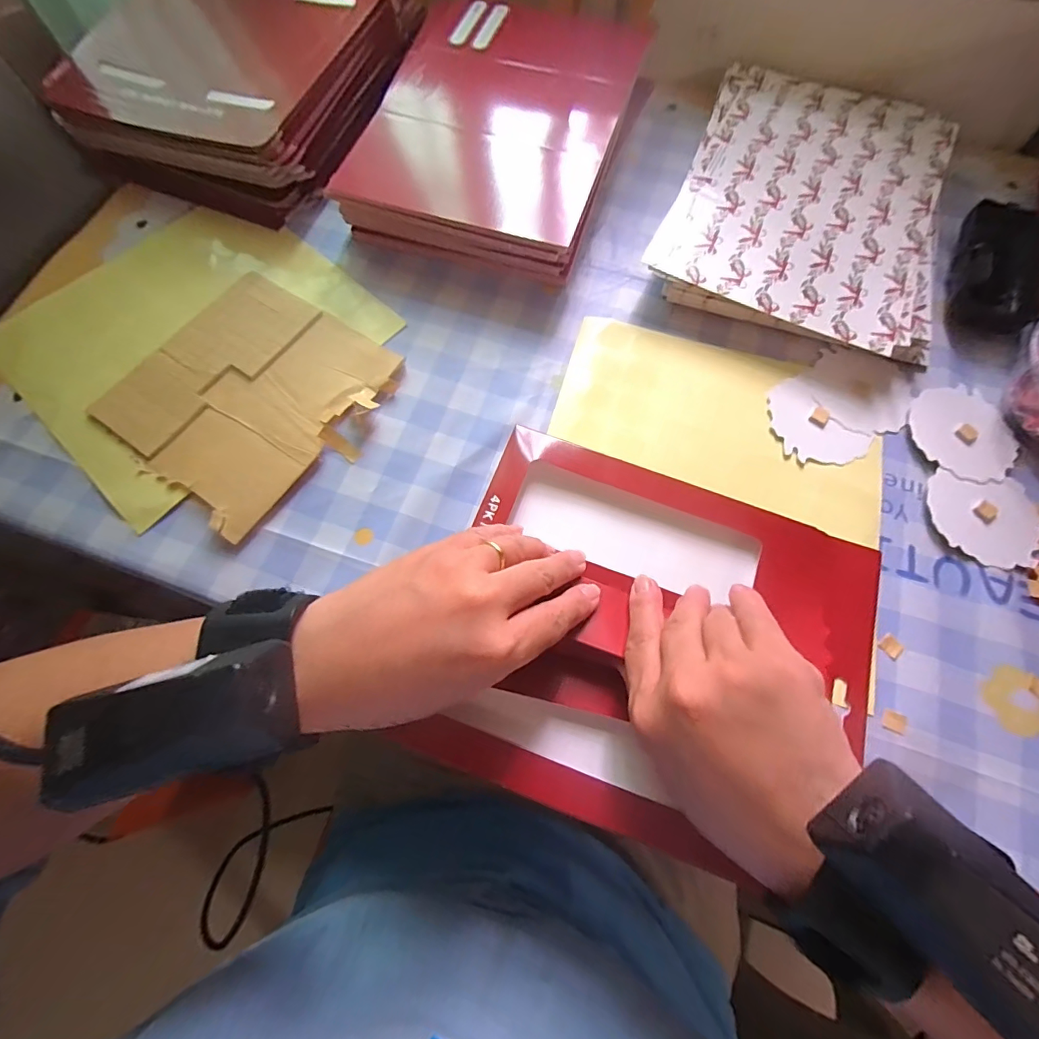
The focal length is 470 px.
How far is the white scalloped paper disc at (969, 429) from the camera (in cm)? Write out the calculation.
Endpoints: (911, 438), (1015, 438)
Physical size ≈ 6.9 cm
Size in the image = 1015 − 911 = 104 px
Depth = focal length × physical size / size in the image = 470 × 6.9 / 104 = 31.2 cm
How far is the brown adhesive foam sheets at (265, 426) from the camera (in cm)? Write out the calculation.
Endpoints: (159, 478), (341, 321)
Physical size ≈ 16.5 cm
Size in the image = √((341 − 159)² + (478 − 321)²) = 240 px
Depth = focal length × physical size / size in the image = 470 × 16.5 / 240 = 32.3 cm
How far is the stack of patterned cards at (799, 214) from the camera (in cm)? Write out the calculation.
Endpoints: (643, 253), (931, 329)
Physical size ≈ 23.3 cm
Size in the image = √((931 − 643)² + (329 − 253)²) = 298 px
Depth = focal length × physical size / size in the image = 470 × 23.3 / 298 = 36.7 cm
